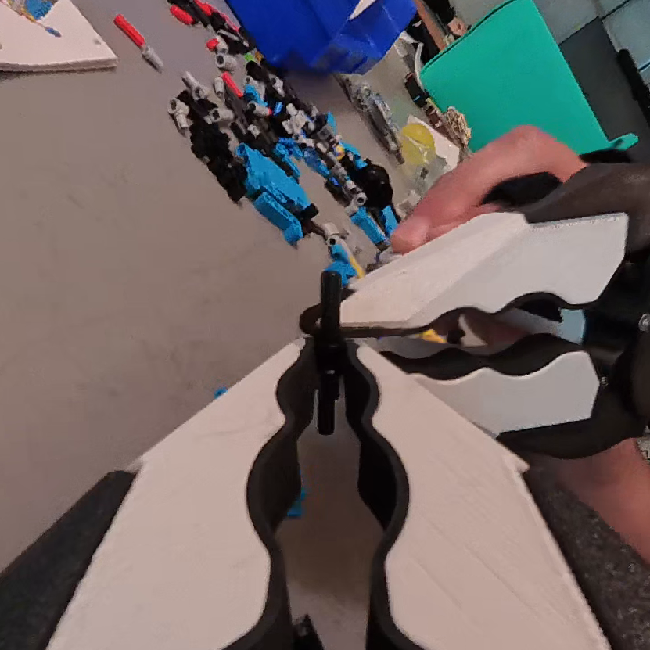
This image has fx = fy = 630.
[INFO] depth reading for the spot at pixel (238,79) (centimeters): 43.9
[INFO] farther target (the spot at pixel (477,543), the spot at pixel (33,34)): spot at pixel (33,34)
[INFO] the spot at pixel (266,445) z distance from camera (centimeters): 9.7
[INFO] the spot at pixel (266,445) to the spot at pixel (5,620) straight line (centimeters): 4.2
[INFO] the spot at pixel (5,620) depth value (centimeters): 6.8
